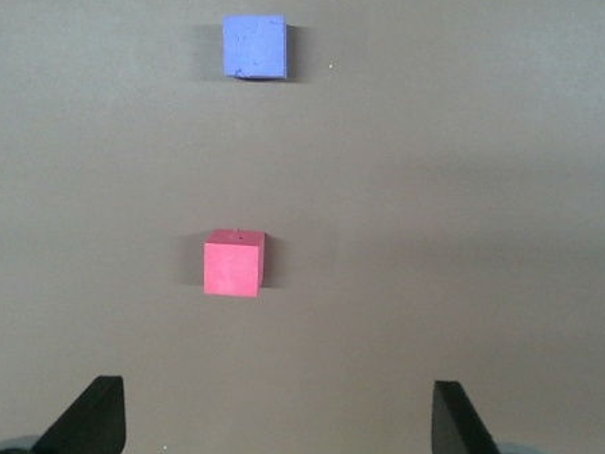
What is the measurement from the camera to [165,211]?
62.3 centimetres

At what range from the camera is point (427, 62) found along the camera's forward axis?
57.6 centimetres

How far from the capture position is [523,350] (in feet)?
2.150

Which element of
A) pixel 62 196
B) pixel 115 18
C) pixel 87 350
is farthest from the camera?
pixel 87 350

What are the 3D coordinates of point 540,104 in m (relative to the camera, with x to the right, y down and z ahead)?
(0.271, -0.139, 0.583)

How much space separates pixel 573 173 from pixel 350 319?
31.6cm

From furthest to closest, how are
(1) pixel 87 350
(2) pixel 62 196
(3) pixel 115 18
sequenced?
(1) pixel 87 350, (2) pixel 62 196, (3) pixel 115 18

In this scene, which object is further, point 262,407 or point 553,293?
point 262,407

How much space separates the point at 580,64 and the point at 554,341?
33.5 cm

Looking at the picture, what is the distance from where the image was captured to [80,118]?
1.965ft

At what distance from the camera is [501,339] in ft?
2.140

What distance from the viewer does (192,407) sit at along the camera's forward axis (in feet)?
2.248

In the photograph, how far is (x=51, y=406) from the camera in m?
0.690

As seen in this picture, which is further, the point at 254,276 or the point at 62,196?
the point at 62,196

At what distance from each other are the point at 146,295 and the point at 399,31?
1.411ft

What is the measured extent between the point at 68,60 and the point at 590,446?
0.806 meters

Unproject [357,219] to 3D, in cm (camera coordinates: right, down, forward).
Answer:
(6.5, -0.9, 62.0)

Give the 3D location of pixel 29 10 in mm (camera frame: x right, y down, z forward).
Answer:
(-301, -239, 571)

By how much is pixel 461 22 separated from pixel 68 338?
0.604 metres

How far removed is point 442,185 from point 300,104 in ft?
0.622

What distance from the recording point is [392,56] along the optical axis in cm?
57.5

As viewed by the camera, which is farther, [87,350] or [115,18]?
[87,350]

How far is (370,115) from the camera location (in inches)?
23.28
